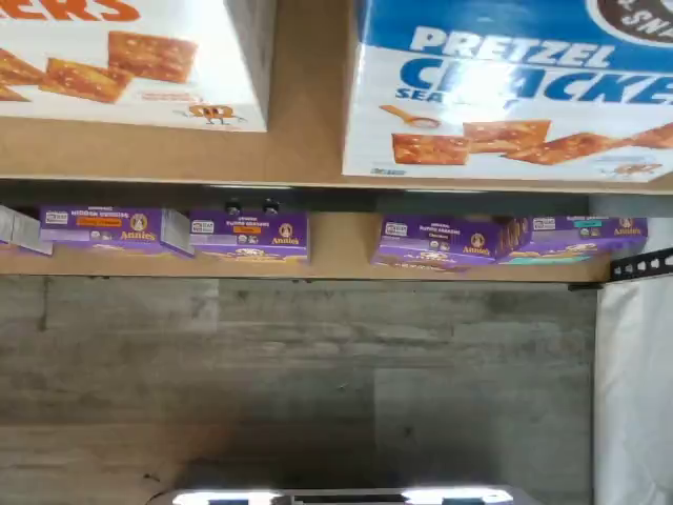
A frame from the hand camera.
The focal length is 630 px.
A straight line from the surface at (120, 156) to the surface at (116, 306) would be seven hundred fifty-three millimetres long.
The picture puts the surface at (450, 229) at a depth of seven hundred forty-five millimetres.
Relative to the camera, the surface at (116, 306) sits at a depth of nine hundred eighty-seven millimetres.
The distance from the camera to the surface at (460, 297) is one thousand four millimetres.
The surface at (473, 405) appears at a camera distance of nine hundred eighty-nine millimetres.
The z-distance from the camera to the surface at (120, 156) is two hundred eighty-seven millimetres.
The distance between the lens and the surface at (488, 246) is seven hundred forty-four millimetres.
